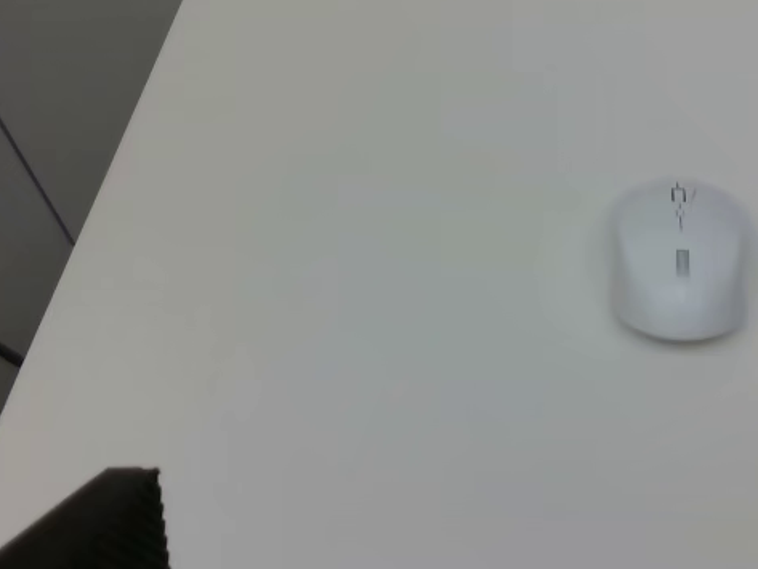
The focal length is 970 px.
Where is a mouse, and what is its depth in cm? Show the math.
Location: (681, 228)
Edge pixels: (614, 260), (744, 260)
Size in pixels = 744 - 614 = 130 px
Actual size ≈ 5.8 cm
Depth = focal length · actual size / size in pixels = 970 · 5.8 / 130 = 43.3 cm
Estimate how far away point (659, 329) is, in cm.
42.8
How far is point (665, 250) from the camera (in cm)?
44.8
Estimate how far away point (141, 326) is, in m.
0.454
